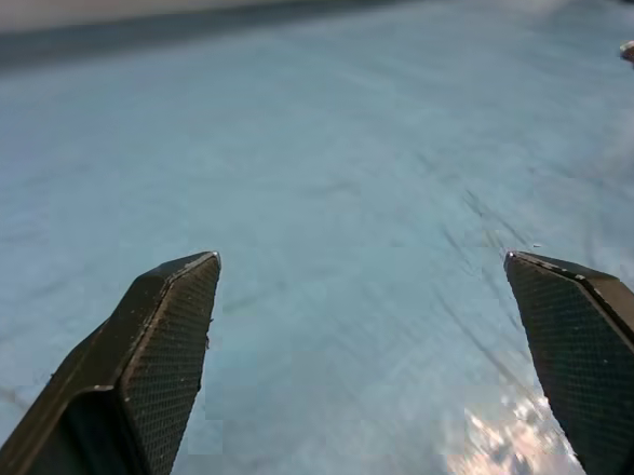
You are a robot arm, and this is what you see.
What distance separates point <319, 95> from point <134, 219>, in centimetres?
Between point <319, 95> and point <134, 219>, the distance is 18.1 cm.
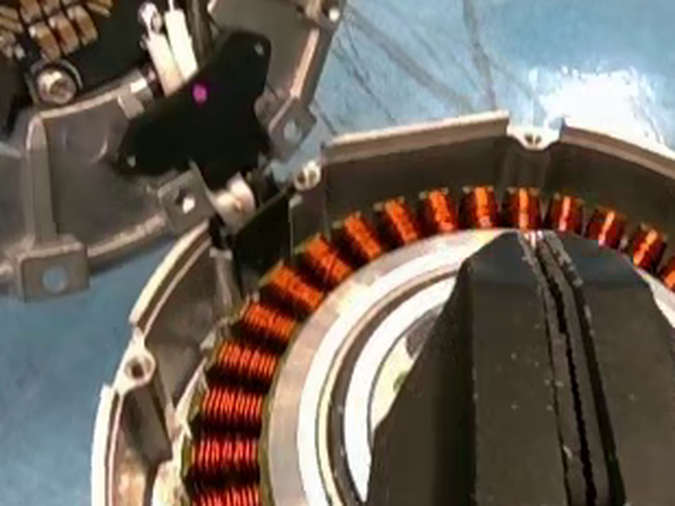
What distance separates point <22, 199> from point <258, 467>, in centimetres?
Between point <22, 199> and point <258, 467>, the distance is 3.9 cm.
